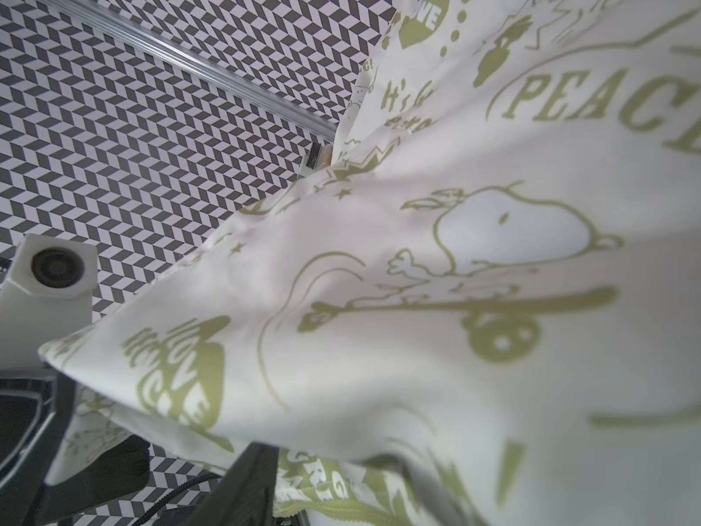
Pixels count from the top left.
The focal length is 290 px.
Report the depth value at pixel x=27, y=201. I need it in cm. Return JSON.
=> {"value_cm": 54.4}
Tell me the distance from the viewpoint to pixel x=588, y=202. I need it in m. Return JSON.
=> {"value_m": 0.061}
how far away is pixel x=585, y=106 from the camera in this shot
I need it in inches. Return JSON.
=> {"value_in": 2.6}
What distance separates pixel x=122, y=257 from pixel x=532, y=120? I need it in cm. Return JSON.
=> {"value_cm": 72.9}
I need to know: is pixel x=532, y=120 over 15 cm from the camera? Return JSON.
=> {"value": false}
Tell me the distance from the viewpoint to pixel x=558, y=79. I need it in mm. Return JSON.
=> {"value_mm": 73}
